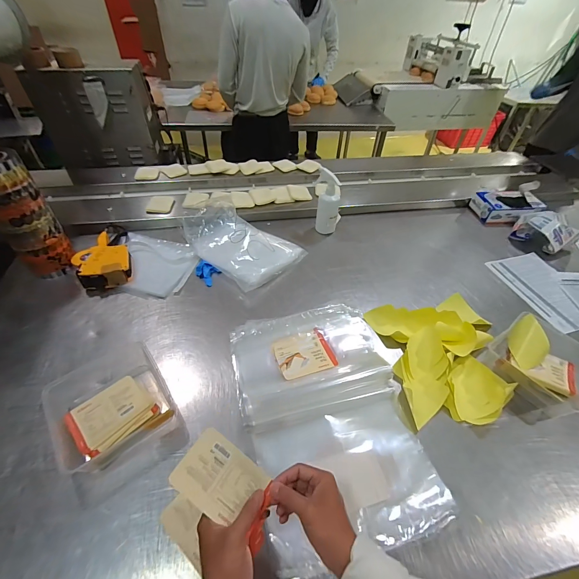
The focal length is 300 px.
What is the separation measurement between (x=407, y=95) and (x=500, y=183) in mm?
1276

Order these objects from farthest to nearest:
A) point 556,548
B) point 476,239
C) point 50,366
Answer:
1. point 476,239
2. point 50,366
3. point 556,548

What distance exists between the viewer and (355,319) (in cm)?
80.1

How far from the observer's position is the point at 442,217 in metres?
1.193

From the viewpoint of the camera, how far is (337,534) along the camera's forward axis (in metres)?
0.369

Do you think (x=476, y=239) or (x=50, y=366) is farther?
(x=476, y=239)

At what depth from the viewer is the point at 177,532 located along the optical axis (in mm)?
482

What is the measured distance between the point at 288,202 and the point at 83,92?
2.806 ft

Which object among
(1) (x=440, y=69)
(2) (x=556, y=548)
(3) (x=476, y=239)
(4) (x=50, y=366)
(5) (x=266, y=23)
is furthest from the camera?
(1) (x=440, y=69)

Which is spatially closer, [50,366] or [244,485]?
[244,485]

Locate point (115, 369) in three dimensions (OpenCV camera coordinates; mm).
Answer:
(-394, 182, 682)

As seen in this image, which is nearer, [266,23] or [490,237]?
[490,237]

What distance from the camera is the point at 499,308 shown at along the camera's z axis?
85.7 centimetres

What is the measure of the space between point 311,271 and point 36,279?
779 millimetres

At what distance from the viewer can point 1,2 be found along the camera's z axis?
84.7cm

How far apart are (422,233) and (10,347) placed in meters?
1.282

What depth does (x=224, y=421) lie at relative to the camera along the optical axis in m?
0.607

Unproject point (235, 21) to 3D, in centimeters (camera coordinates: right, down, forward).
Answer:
(-22.9, -114.1, 127.8)

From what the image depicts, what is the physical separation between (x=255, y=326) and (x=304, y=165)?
85.2 cm

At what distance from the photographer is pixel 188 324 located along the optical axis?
776mm

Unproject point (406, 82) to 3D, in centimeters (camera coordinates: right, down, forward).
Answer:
(87.8, -155.9, 226.5)

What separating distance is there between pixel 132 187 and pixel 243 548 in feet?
4.144

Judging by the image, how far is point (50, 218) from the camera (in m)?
0.794
